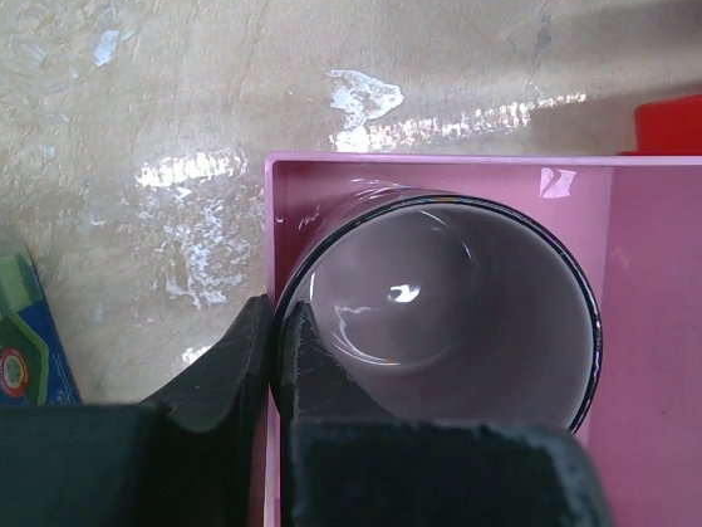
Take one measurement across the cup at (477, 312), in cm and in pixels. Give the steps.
True size ≈ 8.6 cm
Opposite edges: (285, 287), (599, 328)
Size in pixels = √((599 − 285)² + (328 − 287)²) = 317 px
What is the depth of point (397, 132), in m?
0.21
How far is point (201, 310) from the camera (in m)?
0.22
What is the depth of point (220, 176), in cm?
21.5
